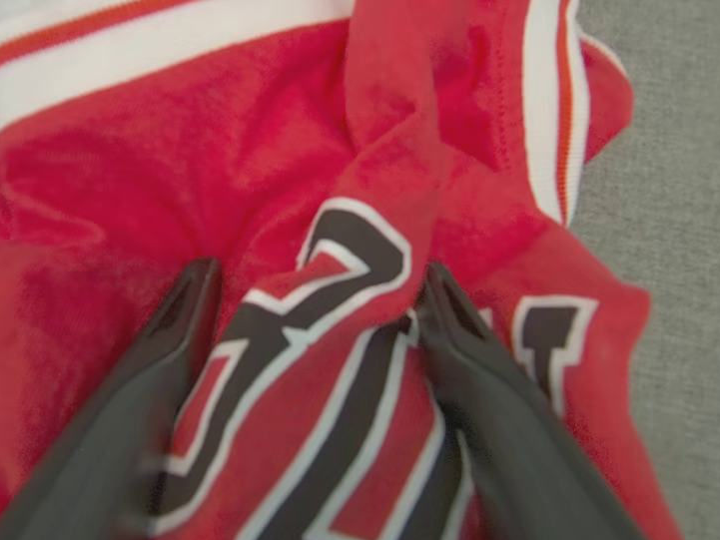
Input: Depth difference? the point at (547, 152) vs. the point at (188, 495). Measure in millimetres. A rough figure will do.
Output: 42mm
Input: Distance of the point at (519, 527) from the lens? Measure in millimetres. A rough figure will do.
Output: 66mm
Input: What is the distance between the camera and the point at (96, 188)? Measure in millimetres. A rough figure will do.
Output: 96mm
